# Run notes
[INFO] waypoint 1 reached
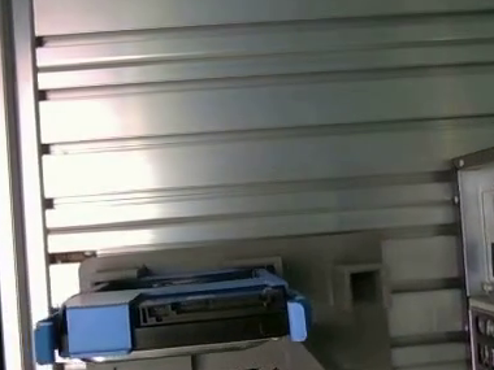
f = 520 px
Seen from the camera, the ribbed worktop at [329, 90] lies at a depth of 387 mm.
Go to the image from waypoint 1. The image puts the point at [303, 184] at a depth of 380 mm.
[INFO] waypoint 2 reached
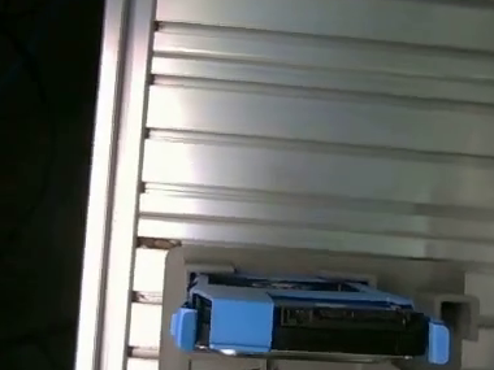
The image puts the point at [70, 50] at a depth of 1202 mm.
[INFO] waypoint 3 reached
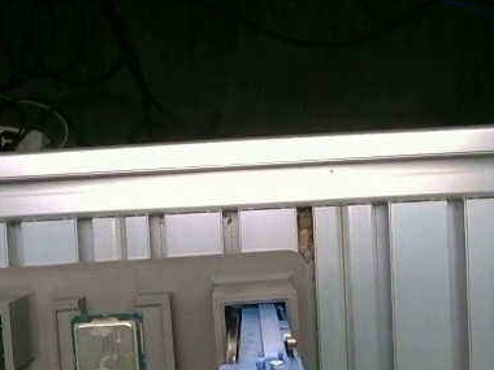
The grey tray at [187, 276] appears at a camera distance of 267 mm.
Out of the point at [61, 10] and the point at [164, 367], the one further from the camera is the point at [61, 10].
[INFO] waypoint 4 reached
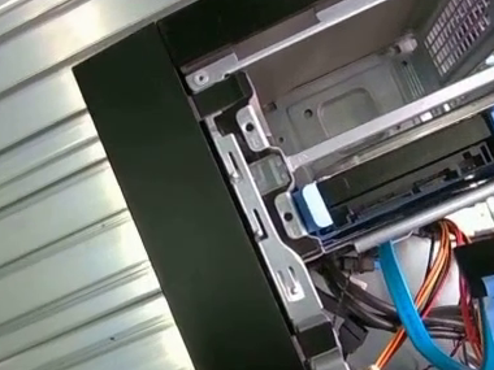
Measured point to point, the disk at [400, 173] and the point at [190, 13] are 95 mm apart.
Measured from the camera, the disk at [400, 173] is 191 mm away.
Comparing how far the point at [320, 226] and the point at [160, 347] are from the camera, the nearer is the point at [320, 226].
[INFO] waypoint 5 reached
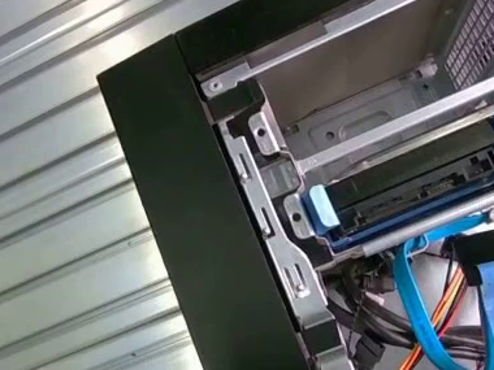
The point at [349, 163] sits 203 mm from the camera.
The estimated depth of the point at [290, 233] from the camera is 198 mm.
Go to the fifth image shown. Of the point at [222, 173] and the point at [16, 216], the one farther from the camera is the point at [16, 216].
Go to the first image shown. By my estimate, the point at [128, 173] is 372 mm from the camera.
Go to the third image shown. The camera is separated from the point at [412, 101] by 1110 mm.
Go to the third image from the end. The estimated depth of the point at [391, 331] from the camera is 274 mm.
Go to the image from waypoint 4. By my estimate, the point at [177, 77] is 181 mm from the camera.
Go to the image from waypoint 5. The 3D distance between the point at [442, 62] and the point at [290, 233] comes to 191 mm.
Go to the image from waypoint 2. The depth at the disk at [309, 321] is 219 mm.
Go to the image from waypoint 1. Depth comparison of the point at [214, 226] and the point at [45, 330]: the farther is the point at [214, 226].
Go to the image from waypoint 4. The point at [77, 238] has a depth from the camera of 364 mm.
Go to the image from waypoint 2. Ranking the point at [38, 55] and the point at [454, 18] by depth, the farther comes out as the point at [38, 55].
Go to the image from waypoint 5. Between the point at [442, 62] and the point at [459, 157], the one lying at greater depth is the point at [442, 62].
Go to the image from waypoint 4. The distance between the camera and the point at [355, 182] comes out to 192 mm.
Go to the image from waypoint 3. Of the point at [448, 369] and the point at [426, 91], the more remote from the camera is the point at [426, 91].
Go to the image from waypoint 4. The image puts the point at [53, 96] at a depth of 374 mm.
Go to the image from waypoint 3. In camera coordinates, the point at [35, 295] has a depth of 264 mm.
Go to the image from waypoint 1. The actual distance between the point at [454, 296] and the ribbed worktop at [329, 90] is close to 178 mm.
